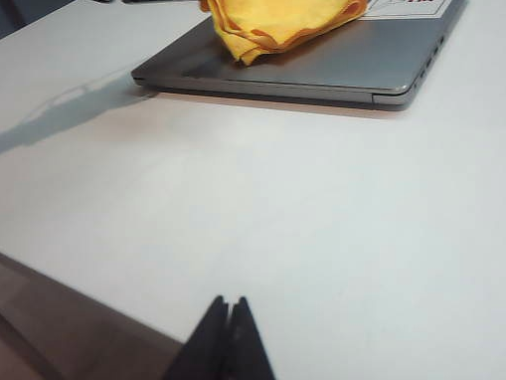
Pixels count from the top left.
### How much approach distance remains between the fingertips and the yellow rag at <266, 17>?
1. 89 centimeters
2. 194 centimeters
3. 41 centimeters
3. 41 centimeters

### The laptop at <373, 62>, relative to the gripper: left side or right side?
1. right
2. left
1. right

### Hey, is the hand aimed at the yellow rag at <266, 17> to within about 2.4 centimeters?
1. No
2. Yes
1. No

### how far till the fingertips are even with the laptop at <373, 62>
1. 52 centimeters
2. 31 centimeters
2. 31 centimeters

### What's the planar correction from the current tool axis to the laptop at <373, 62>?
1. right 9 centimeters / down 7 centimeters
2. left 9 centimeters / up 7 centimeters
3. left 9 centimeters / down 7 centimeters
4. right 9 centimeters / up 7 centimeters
1. right 9 centimeters / down 7 centimeters

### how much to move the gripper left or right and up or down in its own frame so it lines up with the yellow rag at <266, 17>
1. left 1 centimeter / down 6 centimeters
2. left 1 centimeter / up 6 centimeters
1. left 1 centimeter / down 6 centimeters

